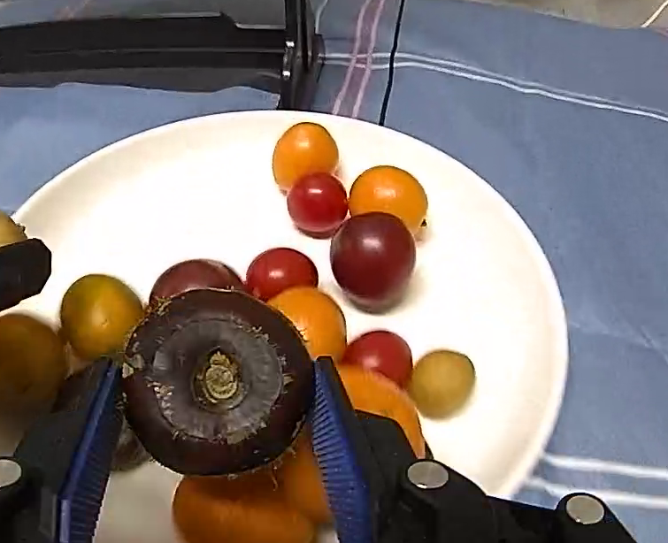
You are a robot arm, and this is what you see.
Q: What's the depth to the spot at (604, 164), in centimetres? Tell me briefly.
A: Maybe 33.3 centimetres.
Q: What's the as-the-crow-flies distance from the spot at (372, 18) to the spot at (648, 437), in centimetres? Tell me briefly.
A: Somewhere around 41.3 centimetres.
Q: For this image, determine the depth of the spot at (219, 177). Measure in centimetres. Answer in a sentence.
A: I'd estimate 29.2 centimetres.
